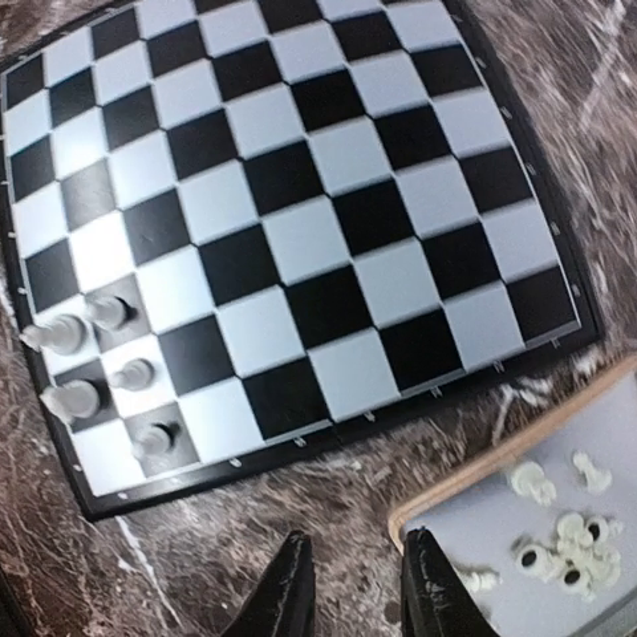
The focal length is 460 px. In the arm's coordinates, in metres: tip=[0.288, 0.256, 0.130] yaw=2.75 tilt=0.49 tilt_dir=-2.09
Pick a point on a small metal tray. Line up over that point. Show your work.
Small metal tray: pixel (624, 421)
Where the gripper would land: (343, 444)
Offset right in the image ≈ 0.157 m
Offset up in the image ≈ -0.001 m
Image right, in the arm's axes = (cos(yaw), sin(yaw)) = (cos(2.75), sin(2.75)) = (-0.924, 0.382)
Image up, in the arm's axes = (-sin(yaw), cos(yaw)) = (-0.382, -0.924)
Move = offset right * image right + offset up * image up = 0.157 * (-0.924, 0.382) + (-0.001) * (-0.382, -0.924) = (-0.145, 0.061) m
New position = tip + move = (0.288, 0.256) + (-0.145, 0.061) = (0.143, 0.317) m
Distance to move = sqrt((-0.145)^2 + 0.061^2) = 0.157 m
Lined up already (within 0.02 m)? 0.157 >= 0.02, so no
